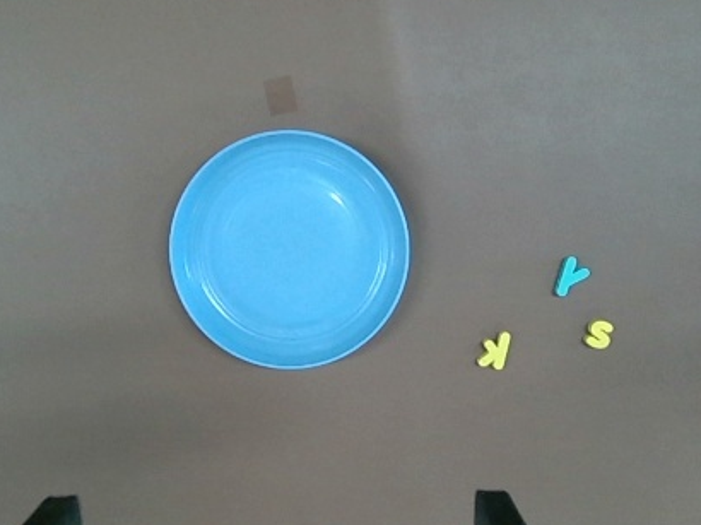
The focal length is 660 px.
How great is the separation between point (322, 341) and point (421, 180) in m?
0.161

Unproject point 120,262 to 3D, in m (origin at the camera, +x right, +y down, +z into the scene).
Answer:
(-0.199, 0.000, 0.565)

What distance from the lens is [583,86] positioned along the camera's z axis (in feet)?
1.847

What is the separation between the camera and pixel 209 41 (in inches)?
21.58

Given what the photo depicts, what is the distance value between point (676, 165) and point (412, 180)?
0.225 metres

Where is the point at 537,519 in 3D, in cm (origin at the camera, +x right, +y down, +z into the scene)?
(16.7, 23.0, 60.2)

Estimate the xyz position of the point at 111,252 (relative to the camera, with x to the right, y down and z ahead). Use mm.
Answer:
(-206, -9, 564)

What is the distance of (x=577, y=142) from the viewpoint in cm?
56.8

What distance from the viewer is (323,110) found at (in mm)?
558

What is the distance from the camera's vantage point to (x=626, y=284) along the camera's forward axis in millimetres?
582

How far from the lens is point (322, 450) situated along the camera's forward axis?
1.930 ft

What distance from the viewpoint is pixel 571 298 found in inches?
22.89

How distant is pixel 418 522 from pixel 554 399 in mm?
164

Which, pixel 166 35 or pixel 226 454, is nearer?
pixel 166 35

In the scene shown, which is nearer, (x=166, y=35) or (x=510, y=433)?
(x=166, y=35)

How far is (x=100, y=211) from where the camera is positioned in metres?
0.560

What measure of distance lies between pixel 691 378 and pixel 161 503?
0.483 metres

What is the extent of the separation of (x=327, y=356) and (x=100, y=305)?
0.203 metres

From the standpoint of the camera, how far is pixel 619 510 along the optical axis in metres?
0.603

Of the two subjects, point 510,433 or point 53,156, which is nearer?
point 53,156

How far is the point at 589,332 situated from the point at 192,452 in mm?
363
